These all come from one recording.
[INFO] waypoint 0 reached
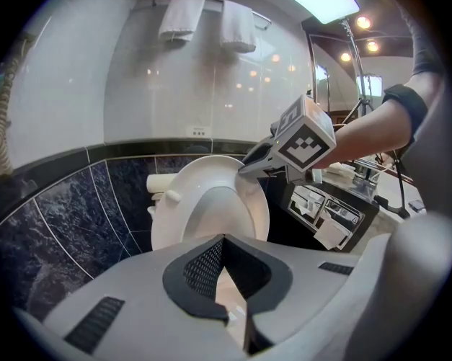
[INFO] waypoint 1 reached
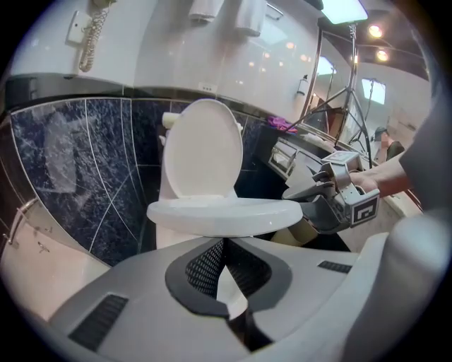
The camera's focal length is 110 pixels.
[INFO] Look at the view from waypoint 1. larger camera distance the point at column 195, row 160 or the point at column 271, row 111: The point at column 271, row 111
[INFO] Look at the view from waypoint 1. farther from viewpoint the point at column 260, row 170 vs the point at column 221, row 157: The point at column 260, row 170
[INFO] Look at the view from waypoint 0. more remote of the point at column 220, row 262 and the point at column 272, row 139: The point at column 272, row 139
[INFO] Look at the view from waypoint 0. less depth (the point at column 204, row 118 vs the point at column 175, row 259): The point at column 175, row 259
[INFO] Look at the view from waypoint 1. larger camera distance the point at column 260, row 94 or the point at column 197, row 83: The point at column 260, row 94
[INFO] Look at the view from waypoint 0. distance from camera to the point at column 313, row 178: 16.8 centimetres
